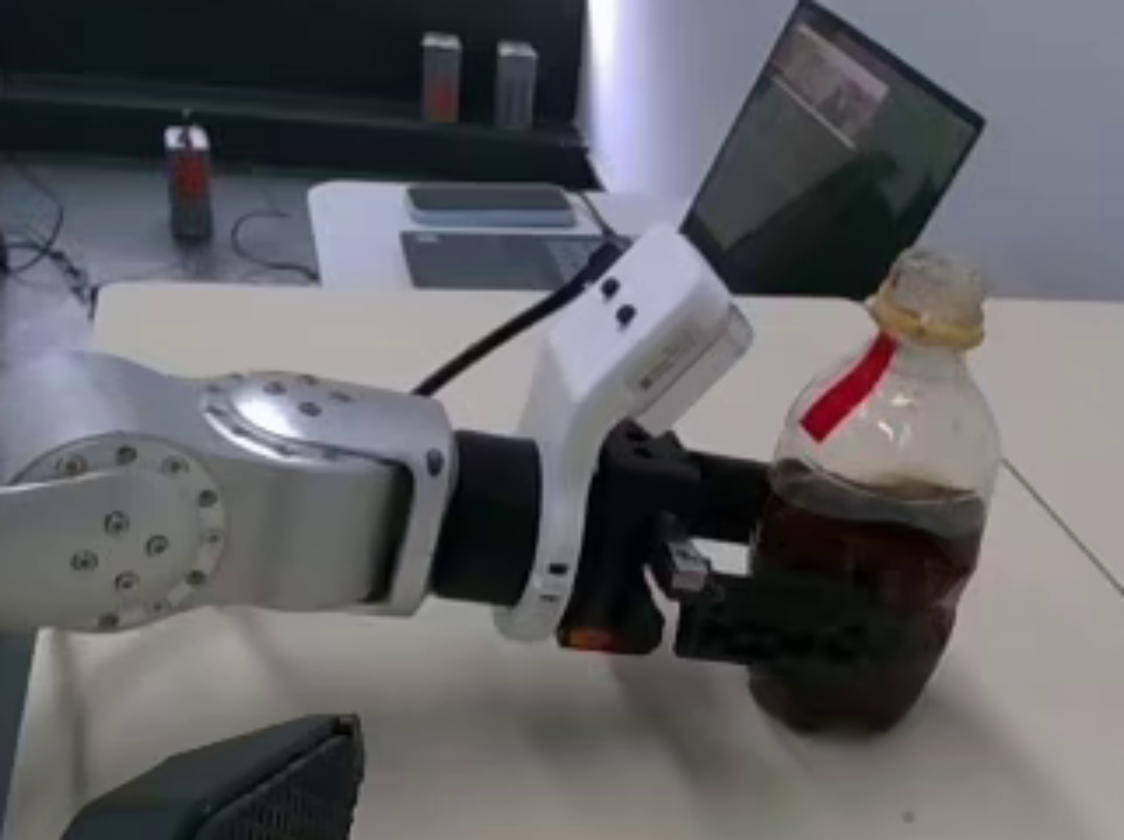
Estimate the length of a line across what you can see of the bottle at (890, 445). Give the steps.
True size ≈ 14.4 cm
Opposite edges: (823, 729), (936, 255)
Size in the image = √((936 − 823)² + (729 − 255)²) = 487 px
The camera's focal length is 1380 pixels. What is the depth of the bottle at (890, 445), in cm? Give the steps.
Depth = focal length × true size / size in the image = 1380 × 14.4 / 487 = 40.8 cm
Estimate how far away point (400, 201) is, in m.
1.113
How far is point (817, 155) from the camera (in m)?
1.073
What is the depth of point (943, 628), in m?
0.415
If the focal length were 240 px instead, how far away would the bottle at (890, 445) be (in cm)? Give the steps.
Depth = focal length × true size / size in the image = 240 × 14.4 / 487 = 7.1 cm
